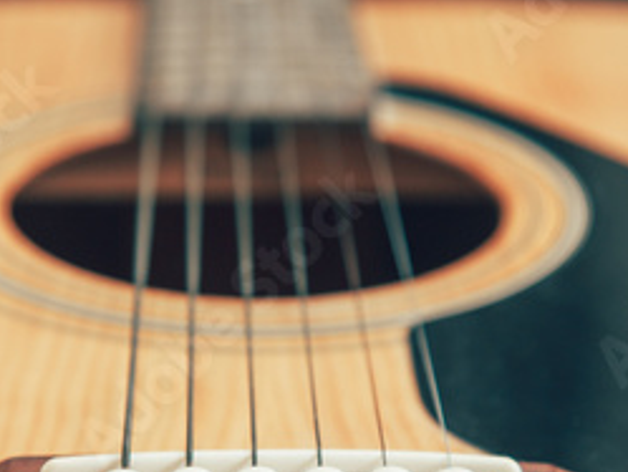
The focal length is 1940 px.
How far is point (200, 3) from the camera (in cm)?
42.7
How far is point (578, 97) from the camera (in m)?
0.415
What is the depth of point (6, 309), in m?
0.340
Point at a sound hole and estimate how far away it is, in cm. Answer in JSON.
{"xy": [326, 185], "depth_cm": 40.2}
